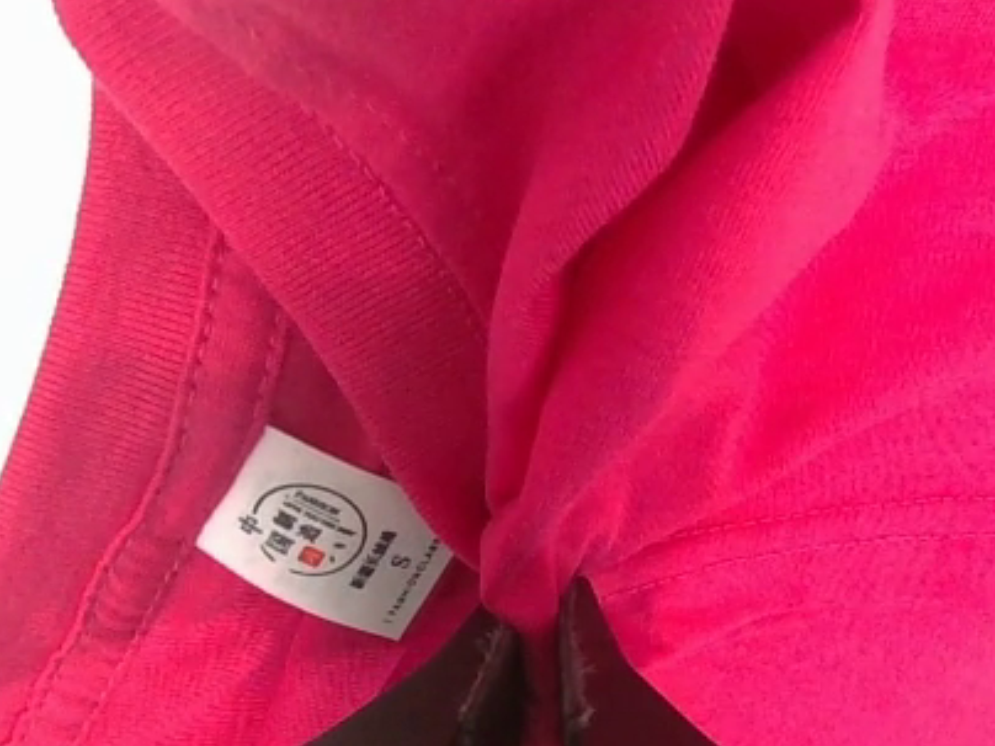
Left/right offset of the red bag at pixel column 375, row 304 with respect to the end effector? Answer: This image doesn't seem to have a red bag in it.
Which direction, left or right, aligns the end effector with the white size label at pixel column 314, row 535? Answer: left
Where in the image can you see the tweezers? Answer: The camera can't see the tweezers from here.
